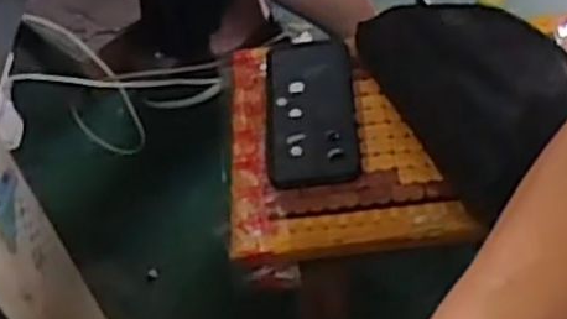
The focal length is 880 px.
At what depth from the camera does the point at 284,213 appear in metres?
0.74

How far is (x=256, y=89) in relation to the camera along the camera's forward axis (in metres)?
0.84

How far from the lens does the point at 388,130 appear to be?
77.8 cm

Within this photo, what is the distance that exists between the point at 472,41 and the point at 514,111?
0.08 m

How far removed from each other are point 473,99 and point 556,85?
69 millimetres

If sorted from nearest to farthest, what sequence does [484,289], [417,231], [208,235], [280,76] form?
[484,289], [417,231], [280,76], [208,235]

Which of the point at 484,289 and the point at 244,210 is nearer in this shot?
the point at 484,289

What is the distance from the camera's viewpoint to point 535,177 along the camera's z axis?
0.43 m

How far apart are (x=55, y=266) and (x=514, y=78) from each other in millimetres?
557

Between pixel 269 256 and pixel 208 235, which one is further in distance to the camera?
pixel 208 235

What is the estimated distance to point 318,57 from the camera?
0.83 metres

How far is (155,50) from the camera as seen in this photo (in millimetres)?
1523

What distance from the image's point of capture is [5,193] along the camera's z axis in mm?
877

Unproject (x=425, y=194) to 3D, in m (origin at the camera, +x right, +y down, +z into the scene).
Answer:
(0.118, 0.029, 0.732)

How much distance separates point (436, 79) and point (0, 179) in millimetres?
440

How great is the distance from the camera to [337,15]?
5.051 feet

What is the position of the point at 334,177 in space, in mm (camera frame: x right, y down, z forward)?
(44, 15, 752)

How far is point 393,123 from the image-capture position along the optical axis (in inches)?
30.88

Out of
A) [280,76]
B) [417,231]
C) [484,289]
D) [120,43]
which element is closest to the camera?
[484,289]

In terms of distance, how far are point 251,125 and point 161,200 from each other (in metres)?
0.59

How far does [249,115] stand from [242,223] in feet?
0.39

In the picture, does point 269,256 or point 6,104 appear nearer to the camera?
point 269,256

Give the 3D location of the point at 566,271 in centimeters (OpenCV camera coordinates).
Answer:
(12.9, 5.1, 40.1)
